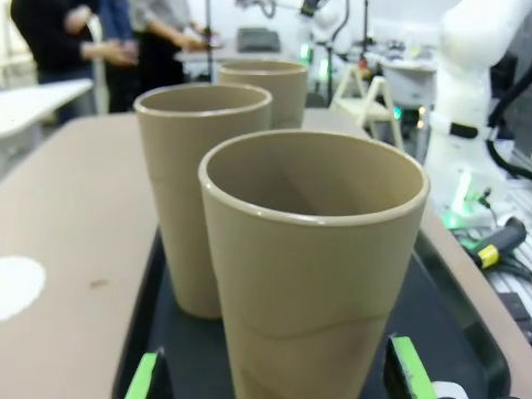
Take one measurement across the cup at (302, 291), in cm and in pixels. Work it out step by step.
Real size ≈ 6.9 cm
Edges: (221, 304), (403, 275)
Size in the image = √((403 - 221)² + (304 - 275)²) = 184 px
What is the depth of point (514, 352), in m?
0.246
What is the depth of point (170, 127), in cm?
21.9
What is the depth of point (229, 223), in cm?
12.4
